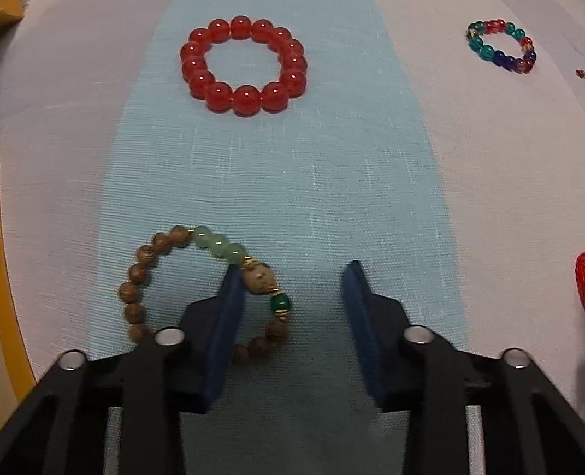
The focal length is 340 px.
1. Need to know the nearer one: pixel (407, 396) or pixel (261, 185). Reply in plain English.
Closer: pixel (407, 396)
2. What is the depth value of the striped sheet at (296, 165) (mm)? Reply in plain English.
Around 139 mm.
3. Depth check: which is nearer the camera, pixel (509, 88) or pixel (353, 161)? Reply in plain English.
The closer one is pixel (353, 161).
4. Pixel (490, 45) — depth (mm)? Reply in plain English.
Looks like 180 mm.
